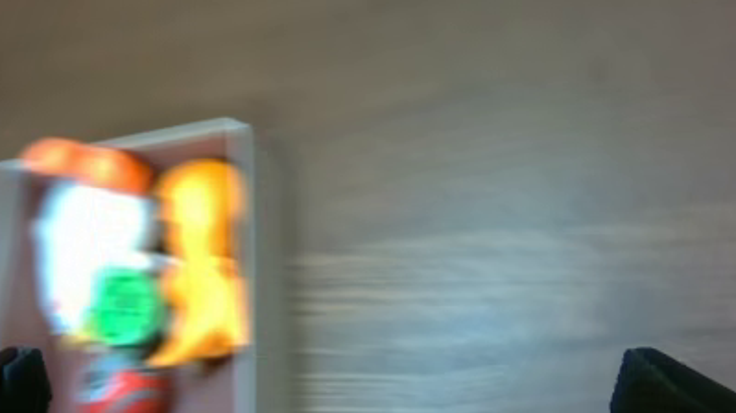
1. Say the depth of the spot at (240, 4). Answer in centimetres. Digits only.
54.9
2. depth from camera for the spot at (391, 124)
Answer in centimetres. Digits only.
47.7
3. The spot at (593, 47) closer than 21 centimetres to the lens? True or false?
False
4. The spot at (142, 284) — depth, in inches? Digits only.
16.6
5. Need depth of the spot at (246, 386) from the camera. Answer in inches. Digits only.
16.0
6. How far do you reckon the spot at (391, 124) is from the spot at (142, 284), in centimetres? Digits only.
22.4
